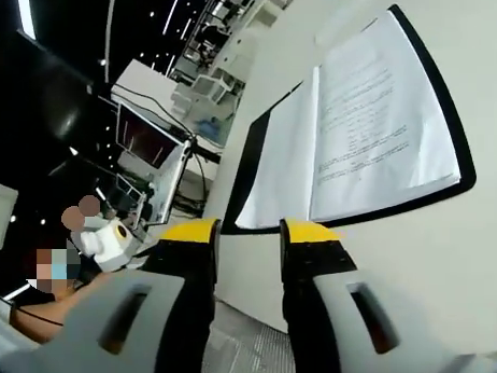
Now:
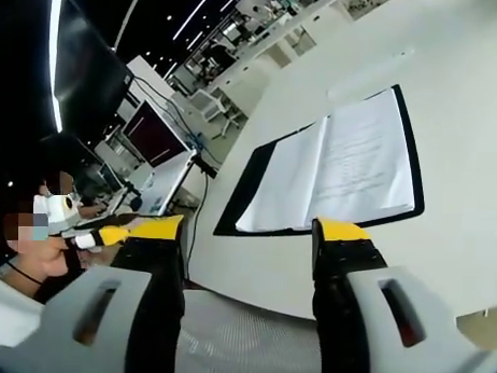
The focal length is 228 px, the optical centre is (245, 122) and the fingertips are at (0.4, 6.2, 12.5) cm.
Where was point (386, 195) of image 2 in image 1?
[415, 164]
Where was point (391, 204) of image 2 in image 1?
[424, 178]
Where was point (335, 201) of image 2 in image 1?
[343, 180]
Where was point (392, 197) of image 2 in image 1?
[424, 166]
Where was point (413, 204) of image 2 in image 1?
[459, 173]
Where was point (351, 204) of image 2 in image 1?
[364, 183]
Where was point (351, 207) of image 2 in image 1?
[364, 188]
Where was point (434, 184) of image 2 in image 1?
[480, 133]
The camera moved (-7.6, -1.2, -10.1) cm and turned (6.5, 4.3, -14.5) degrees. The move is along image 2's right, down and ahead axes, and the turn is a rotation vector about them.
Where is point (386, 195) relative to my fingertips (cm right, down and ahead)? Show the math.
In image 1: (415, 164)
Lens distortion: too large to triangulate
Estimated depth ~ 26.6 cm
Right of the camera ~ 20.1 cm
Down from the camera ~ 10.4 cm
From the fingertips = (right, down, depth) - fingertips = (20.1, 10.4, 26.6) - (0.4, 6.2, 12.5) = (19.7, 4.2, 14.1) cm
Between the fingers? no
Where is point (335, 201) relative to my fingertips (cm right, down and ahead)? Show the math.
In image 1: (343, 180)
Lens distortion: too large to triangulate
Estimated depth ~ 33.8 cm
Right of the camera ~ 14.8 cm
Down from the camera ~ 12.9 cm
From the fingertips = (right, down, depth) - fingertips = (14.8, 12.9, 33.8) - (0.4, 6.2, 12.5) = (14.4, 6.7, 21.3) cm
Between the fingers? no
